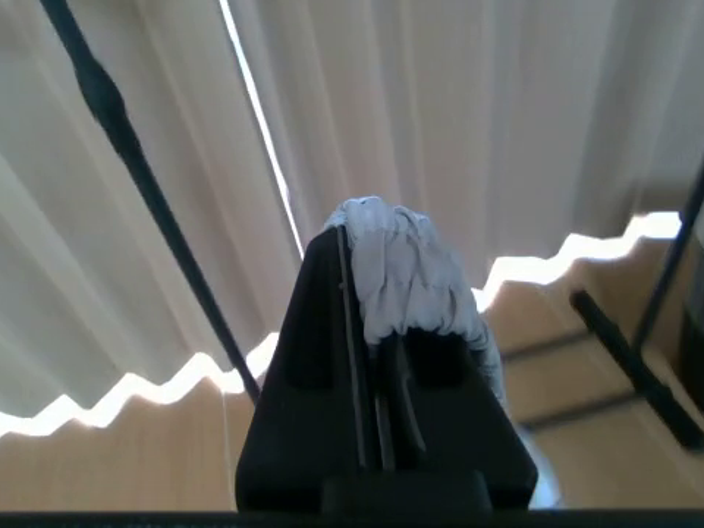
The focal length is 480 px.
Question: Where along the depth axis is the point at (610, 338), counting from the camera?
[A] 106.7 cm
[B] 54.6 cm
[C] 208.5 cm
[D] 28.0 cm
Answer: A

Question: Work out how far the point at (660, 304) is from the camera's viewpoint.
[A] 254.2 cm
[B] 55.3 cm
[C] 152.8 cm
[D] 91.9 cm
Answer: D

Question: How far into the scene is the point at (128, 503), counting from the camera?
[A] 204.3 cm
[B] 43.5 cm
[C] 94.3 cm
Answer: C

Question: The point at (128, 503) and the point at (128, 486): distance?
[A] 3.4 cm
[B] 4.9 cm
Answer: A

